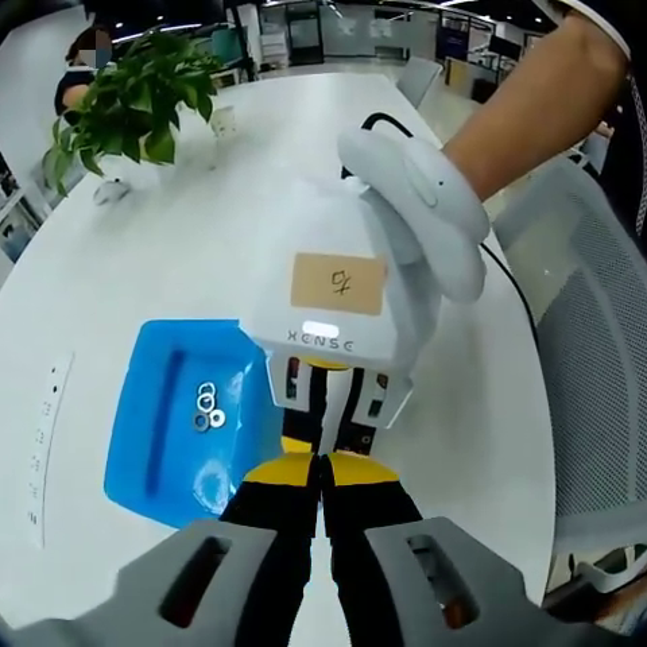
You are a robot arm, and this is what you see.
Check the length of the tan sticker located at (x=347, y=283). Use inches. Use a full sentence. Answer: Measured along its longest side, the tan sticker located at (x=347, y=283) is about 1.0 inches.
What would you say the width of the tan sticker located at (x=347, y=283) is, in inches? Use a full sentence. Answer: Width-wise, the tan sticker located at (x=347, y=283) comes in at 0.6 inches.
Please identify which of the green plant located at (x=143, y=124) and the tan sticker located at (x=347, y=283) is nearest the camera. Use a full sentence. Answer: Of the green plant located at (x=143, y=124) and the tan sticker located at (x=347, y=283), the one in front from the camera's view is the tan sticker.
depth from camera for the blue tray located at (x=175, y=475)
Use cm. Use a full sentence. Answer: The camera is separated from the blue tray located at (x=175, y=475) by 20.5 centimetres.
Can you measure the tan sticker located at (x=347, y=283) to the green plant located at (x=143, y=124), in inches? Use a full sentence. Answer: As the crow flies, the tan sticker located at (x=347, y=283) to the green plant located at (x=143, y=124) is 21.1 inches.
